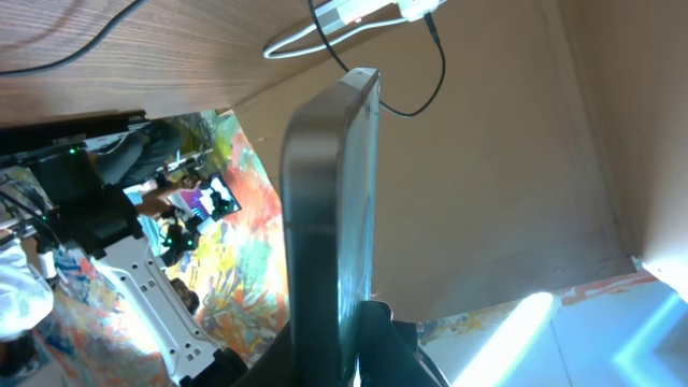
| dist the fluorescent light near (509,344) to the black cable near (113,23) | 250.2 cm |
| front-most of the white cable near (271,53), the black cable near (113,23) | the black cable |
